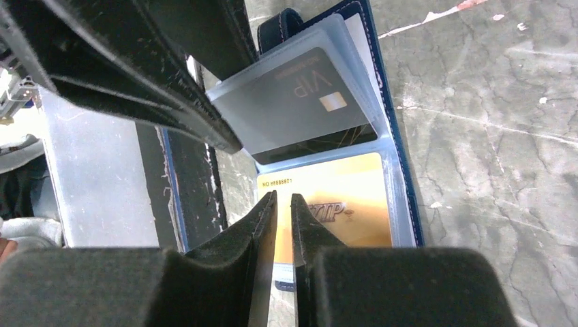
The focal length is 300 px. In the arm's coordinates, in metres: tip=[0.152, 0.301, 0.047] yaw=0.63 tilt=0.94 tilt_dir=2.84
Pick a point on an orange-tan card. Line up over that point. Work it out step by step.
Orange-tan card: at (340, 185)
Going straight down, the gripper lands at: (324, 185)
Gap right in the picture ≈ 0.021 m
Gap up in the picture ≈ 0.006 m
Picture right, in the arm's axes = (cos(yaw), sin(yaw)) = (cos(0.63), sin(0.63)) = (0.808, 0.589)
Picture up, in the arm's axes = (-sin(yaw), cos(yaw)) = (-0.589, 0.808)
Move = gap right · picture right + gap up · picture up = 0.021 · (0.808, 0.589) + 0.006 · (-0.589, 0.808) = (0.013, 0.017) m
Target = tip + move = (0.152, 0.301) + (0.013, 0.017) = (0.165, 0.318) m
Distance to move = √(0.013² + 0.017²) = 0.021 m
Lined up before moving (within 0.02 m)? 0.021 ≥ 0.02, so no
